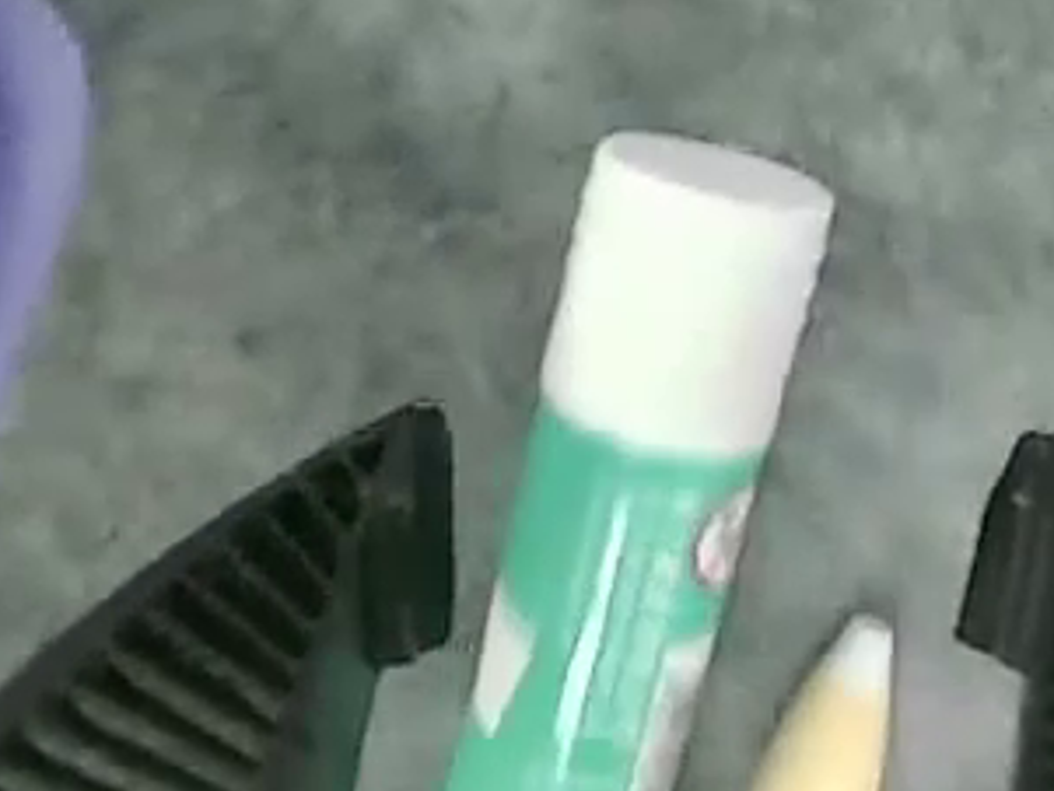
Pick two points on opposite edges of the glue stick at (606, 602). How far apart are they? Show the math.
Actual span ≈ 1.8 cm
Edges: (497, 576), (715, 628)
Span in pixels = √((715 − 497)² + (628 − 576)²) = 224 px
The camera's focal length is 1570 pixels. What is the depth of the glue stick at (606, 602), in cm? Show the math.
Distance = focal length × actual span / span in pixels = 1570 × 1.8 / 224 = 12.6 cm
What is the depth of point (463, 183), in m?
0.137
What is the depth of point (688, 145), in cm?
13.3
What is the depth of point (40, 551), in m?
0.149
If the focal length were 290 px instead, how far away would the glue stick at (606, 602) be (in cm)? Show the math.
Distance = focal length × actual span / span in pixels = 290 × 1.8 / 224 = 2.3 cm
